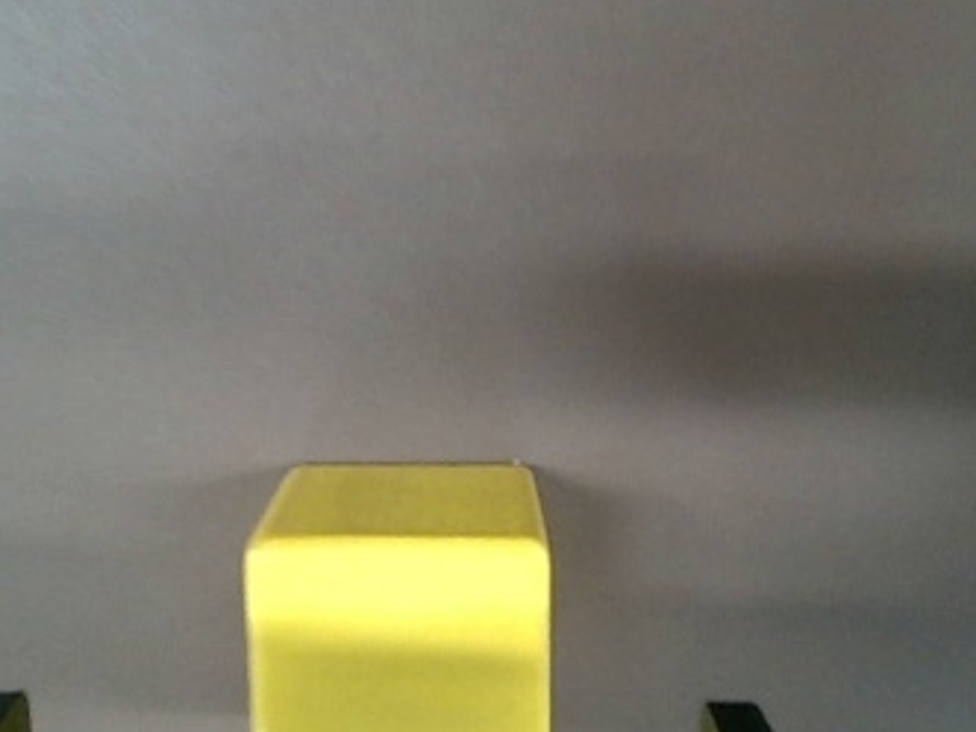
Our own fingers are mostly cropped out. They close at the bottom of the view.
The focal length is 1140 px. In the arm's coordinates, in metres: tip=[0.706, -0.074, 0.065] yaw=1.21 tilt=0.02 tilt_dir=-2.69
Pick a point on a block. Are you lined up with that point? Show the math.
Block: pixel (401, 642)
Where the gripper would land: (384, 678)
Gap right in the picture ≈ 0.003 m
Gap up in the picture ≈ 0.006 m
Picture right, in the arm's axes = (cos(yaw), sin(yaw)) = (cos(1.21), sin(1.21)) = (0.353, 0.936)
Picture up, in the arm's axes = (-sin(yaw), cos(yaw)) = (-0.936, 0.353)
Move = gap right × picture right + gap up × picture up = 0.003 × (0.353, 0.936) + 0.006 × (-0.936, 0.353) = (-0.005, 0.005) m
Target = tip + move = (0.706, -0.074) + (-0.005, 0.005) = (0.701, -0.069) m
Distance to move = √((-0.005)² + 0.005²) = 0.007 m
Lined up (within 0.02 m)? 0.007 < 0.02, so yes
